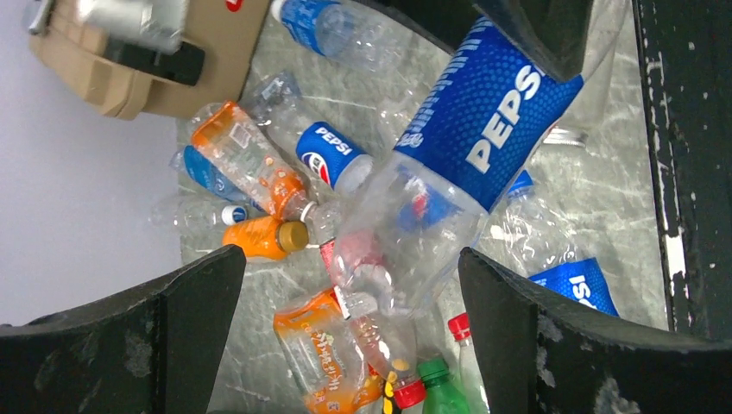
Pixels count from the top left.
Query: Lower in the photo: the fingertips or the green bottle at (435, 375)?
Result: the green bottle at (435, 375)
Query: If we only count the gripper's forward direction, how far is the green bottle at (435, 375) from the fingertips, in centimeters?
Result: 2.7 centimeters
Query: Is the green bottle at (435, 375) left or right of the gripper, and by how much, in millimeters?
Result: right 77 millimeters
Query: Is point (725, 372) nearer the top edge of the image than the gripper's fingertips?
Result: no
